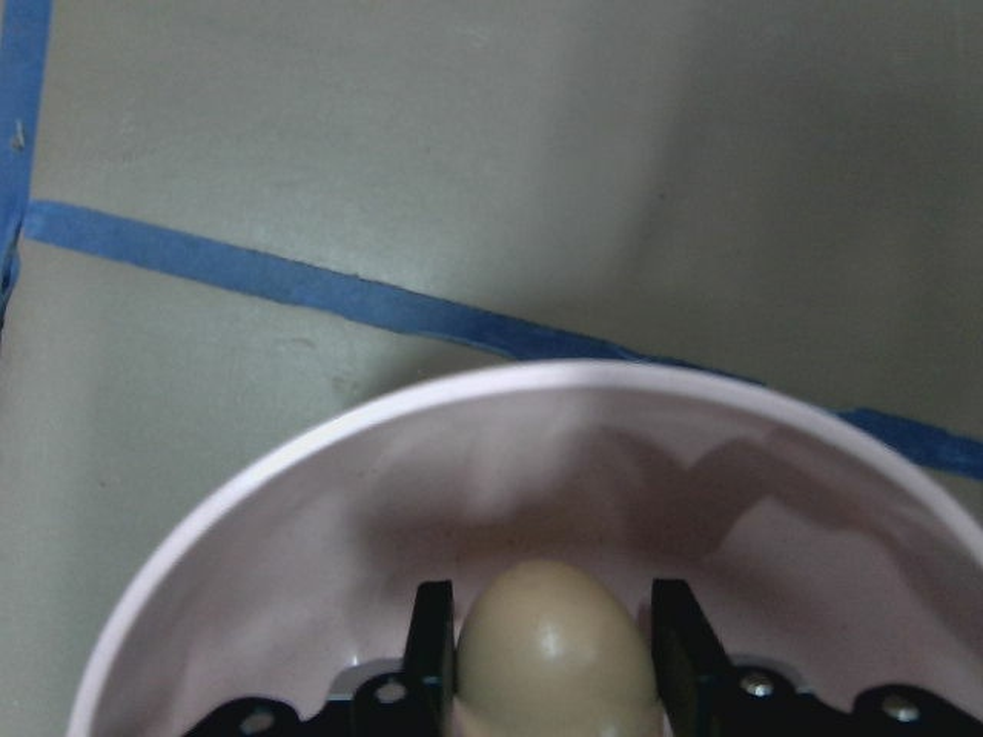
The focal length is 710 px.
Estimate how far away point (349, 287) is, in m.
0.160
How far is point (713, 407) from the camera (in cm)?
13.7
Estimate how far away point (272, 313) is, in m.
0.161
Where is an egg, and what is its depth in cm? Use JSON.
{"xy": [555, 660], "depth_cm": 13.4}
